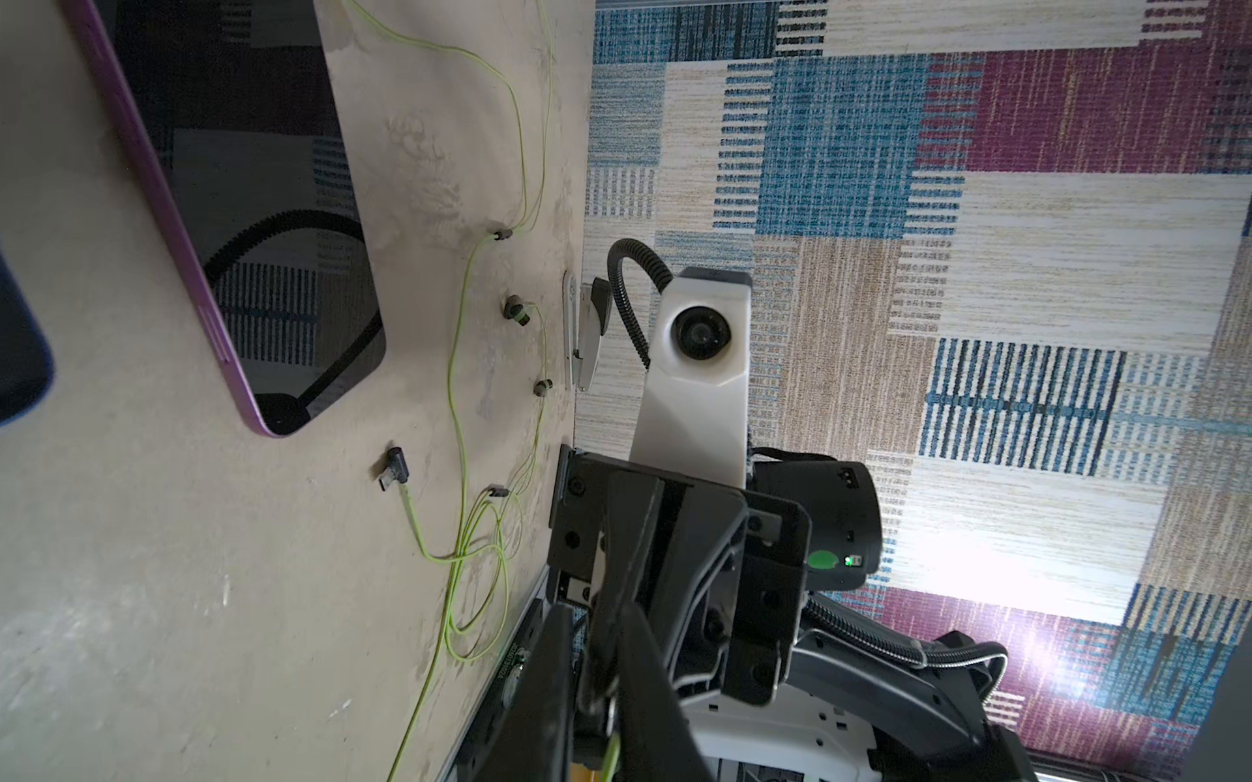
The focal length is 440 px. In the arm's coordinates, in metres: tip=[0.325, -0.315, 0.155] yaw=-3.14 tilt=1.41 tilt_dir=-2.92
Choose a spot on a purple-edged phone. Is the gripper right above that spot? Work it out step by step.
Purple-edged phone: at (257, 169)
Spot straight below the gripper: (117, 560)
Offset right in the picture ≈ 0.049 m
Offset up in the picture ≈ 0.099 m
Picture right, in the arm's axes = (cos(yaw), sin(yaw)) = (cos(-3.14), sin(-3.14)) = (-1.000, -0.002)
Picture up, in the arm's axes = (-sin(yaw), cos(yaw)) = (0.002, -1.000)
Move = offset right · picture right + offset up · picture up = 0.049 · (-1.000, -0.002) + 0.099 · (0.002, -1.000) = (-0.049, -0.099) m
Goal = tip + move = (0.325, -0.315) + (-0.049, -0.099) = (0.276, -0.414) m
Length of the move = √((-0.049)² + (-0.099)²) = 0.110 m
Lined up (within 0.02 m)? 0.110 ≥ 0.02, so no
